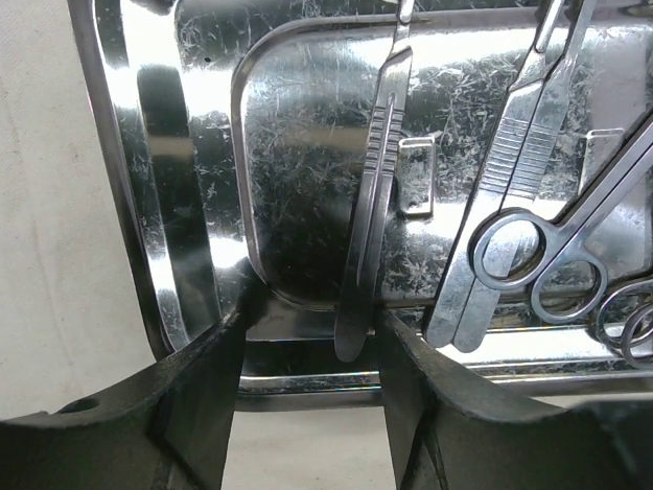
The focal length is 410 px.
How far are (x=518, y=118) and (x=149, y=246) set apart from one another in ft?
0.41

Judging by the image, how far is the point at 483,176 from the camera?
0.13m

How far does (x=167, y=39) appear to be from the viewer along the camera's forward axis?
11.8cm

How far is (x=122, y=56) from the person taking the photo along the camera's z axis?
0.386 feet

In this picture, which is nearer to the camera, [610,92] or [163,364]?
[163,364]

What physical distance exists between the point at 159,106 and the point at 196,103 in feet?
0.04

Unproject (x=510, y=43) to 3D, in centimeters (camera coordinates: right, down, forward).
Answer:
(5.4, -5.9, 11.7)

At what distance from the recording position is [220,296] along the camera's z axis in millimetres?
145

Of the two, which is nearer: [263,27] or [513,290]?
[263,27]

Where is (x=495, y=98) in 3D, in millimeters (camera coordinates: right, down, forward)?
(51, -44, 122)

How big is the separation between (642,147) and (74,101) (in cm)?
17.5

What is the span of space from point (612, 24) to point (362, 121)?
0.08 meters

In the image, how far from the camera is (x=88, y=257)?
141 mm

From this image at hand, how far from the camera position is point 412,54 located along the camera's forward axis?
0.388 feet

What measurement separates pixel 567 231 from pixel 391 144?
6.6 centimetres

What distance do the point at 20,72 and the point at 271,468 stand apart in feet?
0.56

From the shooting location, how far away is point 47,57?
11.9 cm

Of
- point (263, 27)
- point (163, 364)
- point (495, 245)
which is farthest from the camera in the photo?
point (495, 245)

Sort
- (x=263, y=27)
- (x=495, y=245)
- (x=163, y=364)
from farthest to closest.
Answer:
(x=495, y=245)
(x=263, y=27)
(x=163, y=364)

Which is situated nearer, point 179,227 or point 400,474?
point 400,474

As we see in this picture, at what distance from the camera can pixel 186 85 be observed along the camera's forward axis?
0.12m

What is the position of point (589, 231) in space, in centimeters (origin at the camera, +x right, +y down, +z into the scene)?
(8.8, -0.5, 13.4)

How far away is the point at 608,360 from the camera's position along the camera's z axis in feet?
0.50
